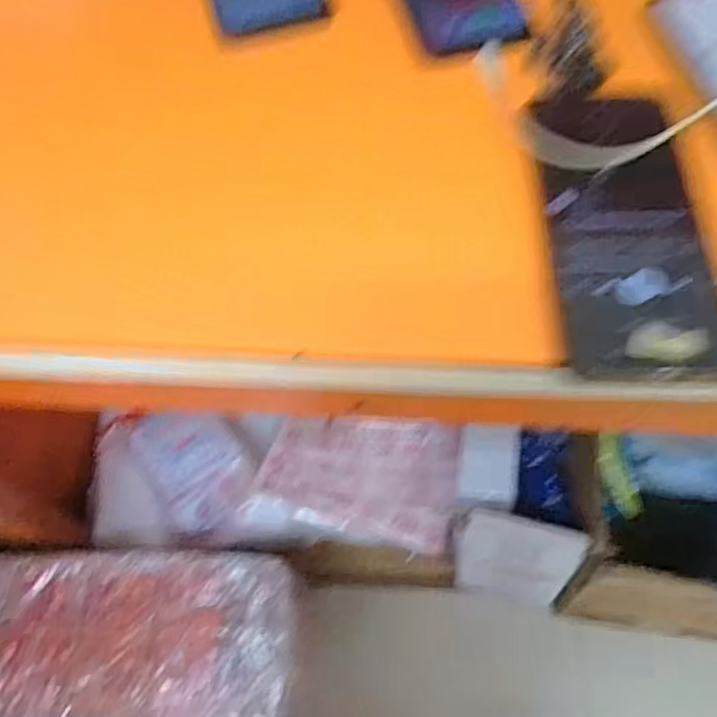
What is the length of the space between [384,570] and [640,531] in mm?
337

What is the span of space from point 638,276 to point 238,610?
23.00 inches

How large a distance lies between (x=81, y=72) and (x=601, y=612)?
0.819 metres

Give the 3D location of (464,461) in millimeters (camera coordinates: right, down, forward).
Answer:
(123, 118, 746)

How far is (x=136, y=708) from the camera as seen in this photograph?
682 mm

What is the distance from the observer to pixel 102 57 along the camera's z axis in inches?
18.75

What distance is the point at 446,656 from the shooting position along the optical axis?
3.345 feet

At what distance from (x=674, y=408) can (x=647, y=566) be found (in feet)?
0.669

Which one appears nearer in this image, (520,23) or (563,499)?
(520,23)

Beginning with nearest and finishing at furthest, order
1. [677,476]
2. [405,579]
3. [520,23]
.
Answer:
[520,23] < [677,476] < [405,579]

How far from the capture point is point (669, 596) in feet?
2.627

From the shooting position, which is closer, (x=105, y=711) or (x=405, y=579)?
(x=105, y=711)

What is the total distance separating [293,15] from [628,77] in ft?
0.683

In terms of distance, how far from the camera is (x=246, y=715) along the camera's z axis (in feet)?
2.200

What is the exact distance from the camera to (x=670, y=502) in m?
0.814

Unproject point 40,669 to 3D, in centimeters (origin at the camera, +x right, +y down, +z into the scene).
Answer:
(-33.5, 32.7, 70.0)

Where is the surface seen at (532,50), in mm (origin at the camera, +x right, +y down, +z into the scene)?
(102, -181, 366)

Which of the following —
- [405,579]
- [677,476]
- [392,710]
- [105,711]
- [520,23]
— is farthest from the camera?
[392,710]

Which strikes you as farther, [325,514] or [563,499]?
[325,514]

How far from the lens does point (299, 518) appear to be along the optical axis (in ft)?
2.899

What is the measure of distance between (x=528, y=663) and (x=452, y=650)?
0.117 metres

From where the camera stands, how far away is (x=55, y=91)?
0.473 metres

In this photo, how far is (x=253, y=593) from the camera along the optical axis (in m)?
0.714
